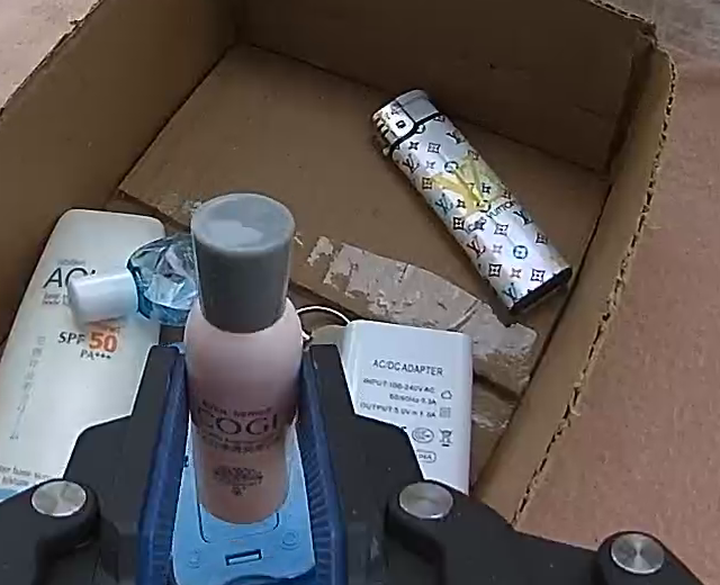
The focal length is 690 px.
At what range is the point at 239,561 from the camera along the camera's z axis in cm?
16.0

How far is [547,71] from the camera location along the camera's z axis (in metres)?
0.20

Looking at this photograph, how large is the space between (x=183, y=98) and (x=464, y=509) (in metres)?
0.20

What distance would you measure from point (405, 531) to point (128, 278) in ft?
0.42

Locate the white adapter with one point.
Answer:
(407, 408)

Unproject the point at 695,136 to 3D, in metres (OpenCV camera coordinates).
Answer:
(0.123, -0.051, 0.225)

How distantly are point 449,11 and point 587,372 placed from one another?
0.397 ft

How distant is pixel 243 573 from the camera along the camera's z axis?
0.16 metres

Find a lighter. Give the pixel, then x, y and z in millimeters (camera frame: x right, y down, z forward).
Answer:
(469,217), at (32, -21, 201)

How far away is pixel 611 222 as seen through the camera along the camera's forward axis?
18.0 cm

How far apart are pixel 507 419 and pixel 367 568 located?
0.12 m

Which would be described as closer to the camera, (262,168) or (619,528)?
(619,528)

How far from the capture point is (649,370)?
0.644ft

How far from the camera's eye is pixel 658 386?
0.19 metres

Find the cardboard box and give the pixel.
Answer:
(644, 127)

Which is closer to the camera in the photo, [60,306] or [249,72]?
[60,306]

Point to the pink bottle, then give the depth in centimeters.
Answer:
(244, 375), 10.8 centimeters

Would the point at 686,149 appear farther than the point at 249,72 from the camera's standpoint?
No

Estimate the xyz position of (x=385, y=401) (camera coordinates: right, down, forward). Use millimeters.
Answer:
(6, 26, 166)

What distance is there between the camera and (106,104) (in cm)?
21.2

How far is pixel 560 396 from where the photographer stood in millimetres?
140
